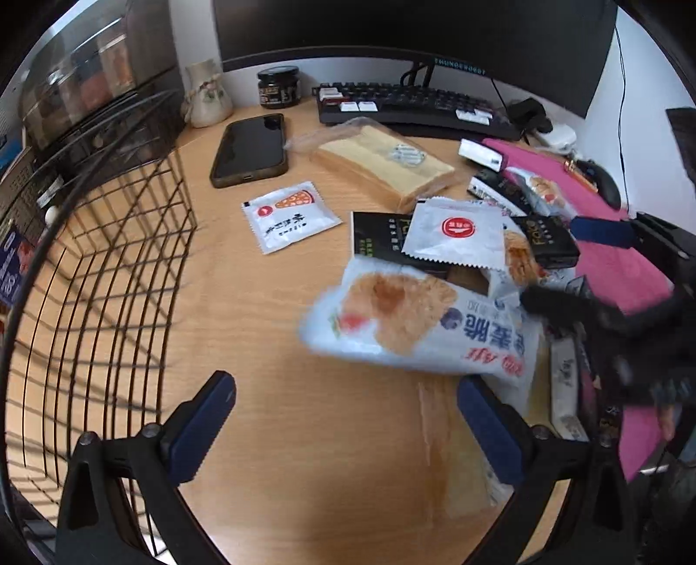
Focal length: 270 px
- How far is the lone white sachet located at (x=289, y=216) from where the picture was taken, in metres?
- Depth: 0.194 m.
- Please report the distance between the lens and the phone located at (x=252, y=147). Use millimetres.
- Looks like 243 mm.
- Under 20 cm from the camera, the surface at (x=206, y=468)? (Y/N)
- Y.
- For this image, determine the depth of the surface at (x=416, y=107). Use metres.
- Somewhere near 0.285 m.
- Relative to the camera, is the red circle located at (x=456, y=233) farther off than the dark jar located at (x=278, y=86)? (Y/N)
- N.
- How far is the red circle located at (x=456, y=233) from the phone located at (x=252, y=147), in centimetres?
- 22.5 cm or so.
